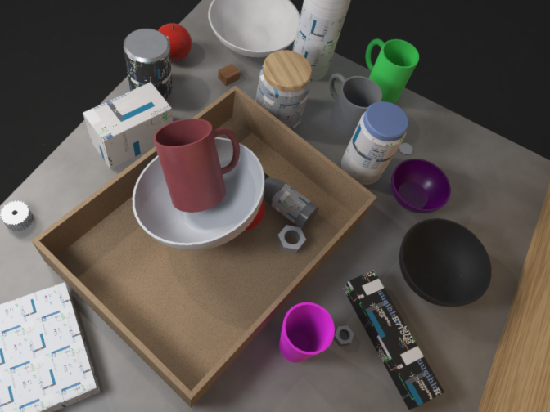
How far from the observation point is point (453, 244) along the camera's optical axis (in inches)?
33.14

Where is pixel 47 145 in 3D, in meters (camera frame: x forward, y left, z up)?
(1.678, 0.739, 0.195)

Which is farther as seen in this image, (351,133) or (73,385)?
(351,133)

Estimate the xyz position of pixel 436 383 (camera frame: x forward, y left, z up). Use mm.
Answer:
(717, -223, -245)

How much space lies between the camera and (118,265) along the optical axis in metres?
0.767

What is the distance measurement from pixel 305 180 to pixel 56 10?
155.4cm

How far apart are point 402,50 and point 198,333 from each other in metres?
0.616

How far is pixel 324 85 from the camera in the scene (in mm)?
996

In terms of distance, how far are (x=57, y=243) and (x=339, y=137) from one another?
50.5 centimetres

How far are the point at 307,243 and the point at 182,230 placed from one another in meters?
0.202

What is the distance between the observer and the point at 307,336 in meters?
0.752

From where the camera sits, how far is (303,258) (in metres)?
0.815

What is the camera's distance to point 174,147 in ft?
2.206

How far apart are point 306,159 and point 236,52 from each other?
0.295 metres

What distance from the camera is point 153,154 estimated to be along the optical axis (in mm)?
788

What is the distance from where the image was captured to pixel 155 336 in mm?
727

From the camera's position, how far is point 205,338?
735 millimetres

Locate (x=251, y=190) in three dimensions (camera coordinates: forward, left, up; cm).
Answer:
(76.3, 3.4, 2.2)

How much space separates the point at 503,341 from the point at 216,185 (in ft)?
1.606
